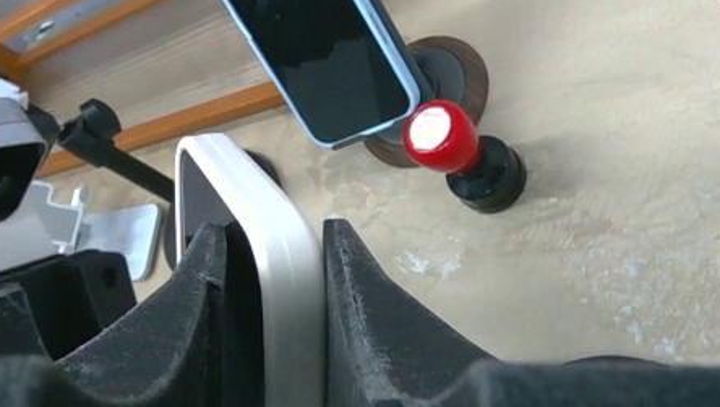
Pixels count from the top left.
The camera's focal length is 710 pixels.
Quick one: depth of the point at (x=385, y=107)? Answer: Approx. 40.2 cm.
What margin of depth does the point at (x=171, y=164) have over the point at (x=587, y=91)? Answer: Approx. 19.7 cm.
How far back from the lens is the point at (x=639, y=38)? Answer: Approx. 39.9 cm.
